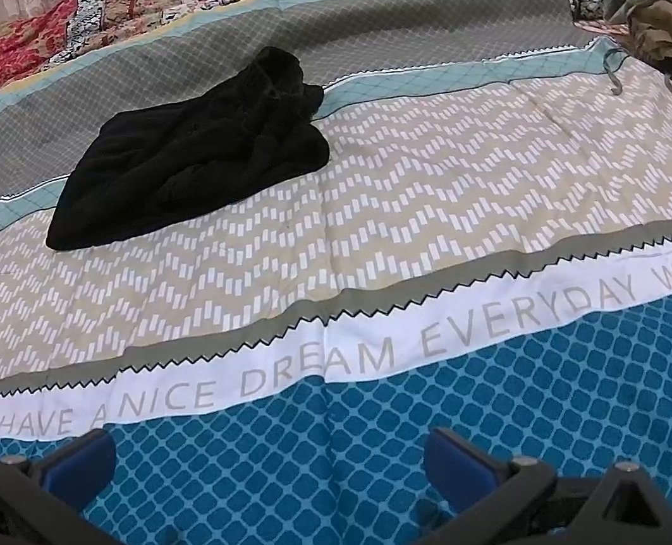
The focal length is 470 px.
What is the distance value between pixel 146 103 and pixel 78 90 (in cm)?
12.9

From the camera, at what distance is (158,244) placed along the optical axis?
15.31 inches

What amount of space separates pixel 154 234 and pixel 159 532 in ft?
0.932

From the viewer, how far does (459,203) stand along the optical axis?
33.1 centimetres

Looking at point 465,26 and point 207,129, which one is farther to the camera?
point 465,26

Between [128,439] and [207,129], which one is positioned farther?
[207,129]

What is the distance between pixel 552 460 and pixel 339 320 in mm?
142

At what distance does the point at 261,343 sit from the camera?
0.919 ft

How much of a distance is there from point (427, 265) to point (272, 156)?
190 millimetres

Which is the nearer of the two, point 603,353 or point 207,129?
point 603,353

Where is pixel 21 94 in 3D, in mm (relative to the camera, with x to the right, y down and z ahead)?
(-534, -335, 659)

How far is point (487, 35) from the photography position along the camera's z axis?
23.79 inches

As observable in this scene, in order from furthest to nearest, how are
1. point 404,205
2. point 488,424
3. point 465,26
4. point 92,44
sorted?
point 92,44, point 465,26, point 404,205, point 488,424

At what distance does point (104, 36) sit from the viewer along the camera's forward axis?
0.771m

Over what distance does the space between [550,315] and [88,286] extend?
35.4 centimetres

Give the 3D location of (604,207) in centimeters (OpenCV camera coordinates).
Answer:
(19.4, -5.1, 30.0)

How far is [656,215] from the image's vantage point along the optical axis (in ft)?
0.934

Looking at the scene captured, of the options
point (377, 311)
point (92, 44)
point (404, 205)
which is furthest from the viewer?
point (92, 44)

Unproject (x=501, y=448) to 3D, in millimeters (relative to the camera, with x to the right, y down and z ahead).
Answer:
(79, 79, 201)

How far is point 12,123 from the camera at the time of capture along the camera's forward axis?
64.3 centimetres

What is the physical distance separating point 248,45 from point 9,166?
0.424m

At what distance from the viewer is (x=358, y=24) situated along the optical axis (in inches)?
24.41

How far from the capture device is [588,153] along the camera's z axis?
1.168 ft
